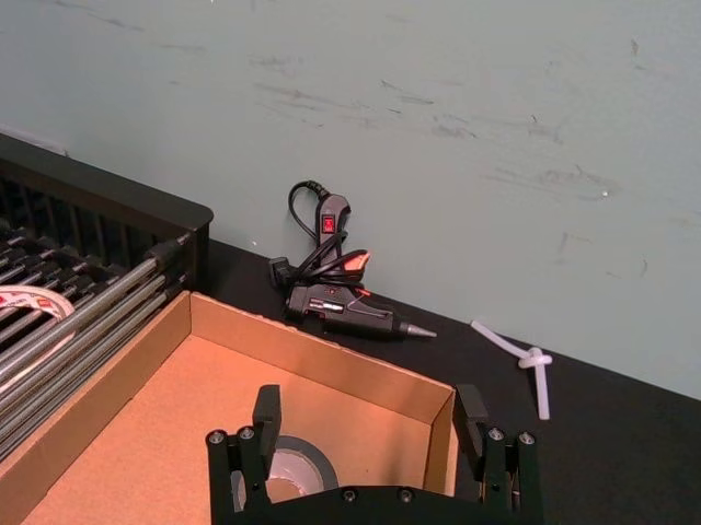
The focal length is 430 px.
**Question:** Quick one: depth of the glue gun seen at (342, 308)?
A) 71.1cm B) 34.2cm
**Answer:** B

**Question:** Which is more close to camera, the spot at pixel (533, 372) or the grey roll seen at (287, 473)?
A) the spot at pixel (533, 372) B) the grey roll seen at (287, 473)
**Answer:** B

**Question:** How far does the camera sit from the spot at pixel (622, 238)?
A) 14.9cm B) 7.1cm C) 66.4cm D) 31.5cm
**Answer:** D

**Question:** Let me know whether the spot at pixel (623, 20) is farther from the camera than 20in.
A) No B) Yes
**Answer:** A

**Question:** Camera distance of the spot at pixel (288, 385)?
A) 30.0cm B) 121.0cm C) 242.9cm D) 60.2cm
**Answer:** A

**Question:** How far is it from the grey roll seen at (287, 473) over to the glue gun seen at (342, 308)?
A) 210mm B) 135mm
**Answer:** B

